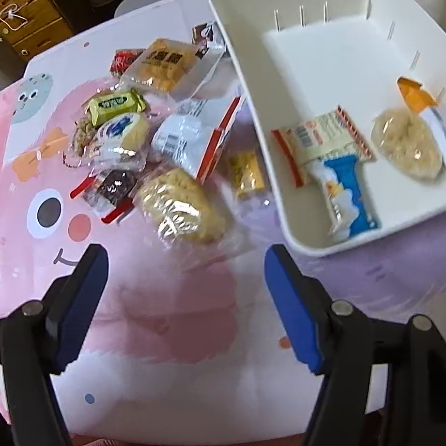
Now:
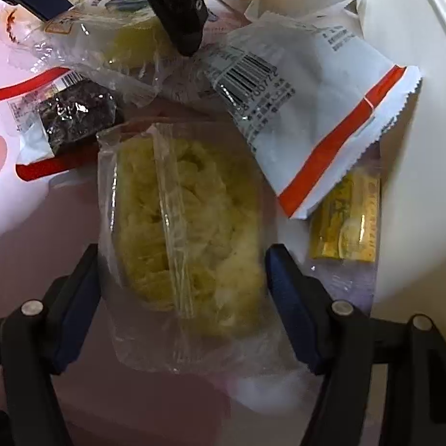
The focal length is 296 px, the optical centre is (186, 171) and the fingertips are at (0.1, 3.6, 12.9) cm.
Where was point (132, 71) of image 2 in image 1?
[132, 160]
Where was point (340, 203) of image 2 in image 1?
[237, 169]
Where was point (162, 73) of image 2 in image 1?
[143, 153]
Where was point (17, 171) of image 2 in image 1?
[103, 221]
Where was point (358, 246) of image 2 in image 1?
[251, 184]
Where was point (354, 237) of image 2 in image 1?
[248, 180]
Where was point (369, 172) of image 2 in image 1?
[247, 150]
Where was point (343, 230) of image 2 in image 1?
[242, 180]
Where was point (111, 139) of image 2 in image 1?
[135, 191]
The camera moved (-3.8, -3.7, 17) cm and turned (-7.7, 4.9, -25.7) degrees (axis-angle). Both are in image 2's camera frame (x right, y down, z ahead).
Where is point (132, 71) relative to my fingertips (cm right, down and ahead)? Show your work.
Same point in image 1: (132, 160)
Lens distortion: too large to triangulate
Estimated depth ~ 11.4 cm
Right of the camera ~ -2.2 cm
Down from the camera ~ -4.0 cm
From the fingertips = (right, down, depth) - fingertips = (-2.2, -4.0, 11.4) - (0.1, 3.6, 12.9) = (-2.3, -7.6, -1.5) cm
Between the fingers? no
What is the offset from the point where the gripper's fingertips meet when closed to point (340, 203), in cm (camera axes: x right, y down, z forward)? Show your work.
Same point in image 1: (237, 169)
Lens distortion: too large to triangulate
Estimated depth ~ 11.8 cm
Right of the camera ~ 6.8 cm
Down from the camera ~ 1.4 cm
From the fingertips = (right, down, depth) - fingertips = (6.8, 1.4, 11.8) - (0.1, 3.6, 12.9) = (6.7, -2.2, -1.1) cm
Between the fingers? no
